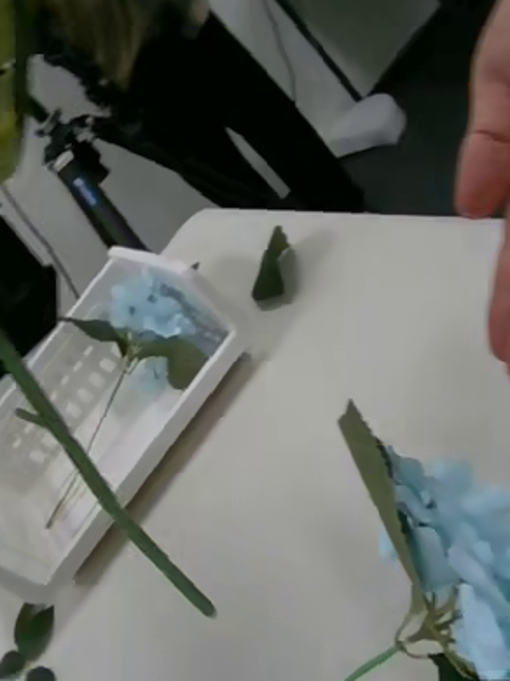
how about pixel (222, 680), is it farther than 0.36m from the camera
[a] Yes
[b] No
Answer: a
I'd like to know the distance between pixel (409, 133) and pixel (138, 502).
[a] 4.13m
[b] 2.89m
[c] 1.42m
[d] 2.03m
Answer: d
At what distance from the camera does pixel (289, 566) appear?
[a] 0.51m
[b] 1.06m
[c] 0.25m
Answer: a
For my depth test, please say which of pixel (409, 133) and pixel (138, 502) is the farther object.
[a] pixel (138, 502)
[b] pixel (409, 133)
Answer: b
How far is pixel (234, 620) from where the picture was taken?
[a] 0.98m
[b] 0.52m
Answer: b
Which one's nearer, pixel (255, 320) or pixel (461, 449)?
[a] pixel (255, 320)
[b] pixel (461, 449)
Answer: b
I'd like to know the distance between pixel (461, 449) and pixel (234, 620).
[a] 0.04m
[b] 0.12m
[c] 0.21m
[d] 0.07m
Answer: c
